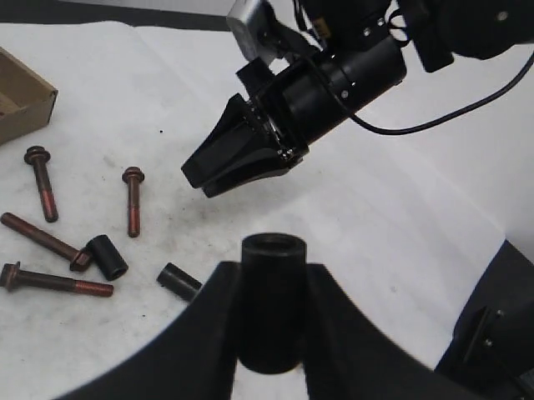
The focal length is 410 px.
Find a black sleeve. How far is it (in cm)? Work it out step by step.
Location: (273, 317)
Endpoints: (271, 374), (276, 234)
Size in pixels = √((276 - 271)² + (374 - 234)²) = 140 px
Physical size ≈ 3.6 cm
Depth = focal length · physical size / size in pixels = 410 · 3.6 / 140 = 10.5 cm
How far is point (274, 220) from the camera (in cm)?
45.1
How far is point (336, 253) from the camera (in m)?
0.461
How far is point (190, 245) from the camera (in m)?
0.375
